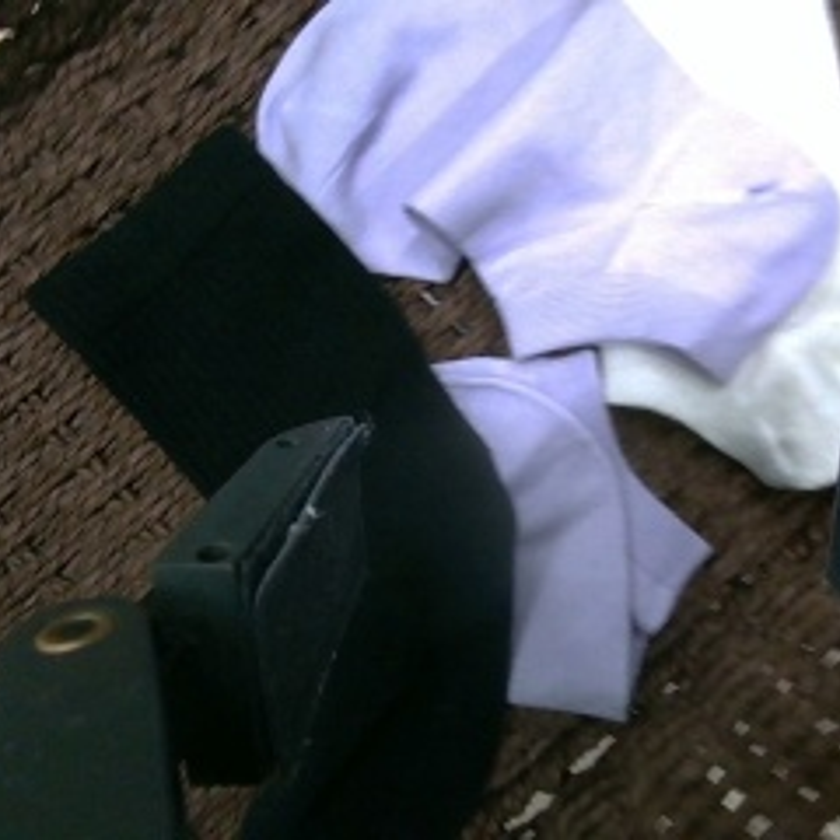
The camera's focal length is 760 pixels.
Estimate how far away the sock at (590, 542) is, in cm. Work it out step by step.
Physical size ≈ 9.5 cm
Opposite edges: (549, 357), (627, 705)
Size in pixels = √((627 − 549)² + (705 − 357)²) = 357 px
Depth = focal length × physical size / size in pixels = 760 × 9.5 / 357 = 20.2 cm
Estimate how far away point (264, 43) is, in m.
0.21
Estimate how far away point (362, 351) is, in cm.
20.5
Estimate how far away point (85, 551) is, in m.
0.20
